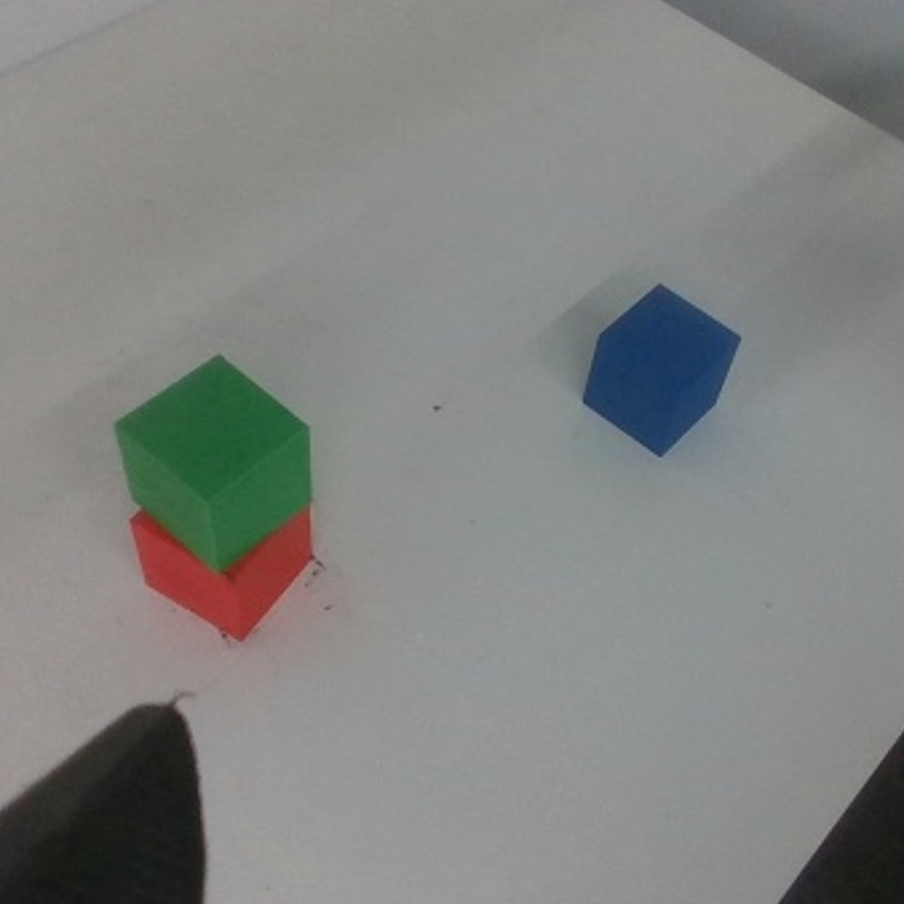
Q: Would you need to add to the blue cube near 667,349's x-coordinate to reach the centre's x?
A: no
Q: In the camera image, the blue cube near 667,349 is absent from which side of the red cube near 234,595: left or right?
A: left
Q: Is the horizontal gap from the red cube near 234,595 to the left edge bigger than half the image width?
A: no
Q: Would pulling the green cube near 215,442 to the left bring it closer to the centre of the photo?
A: no
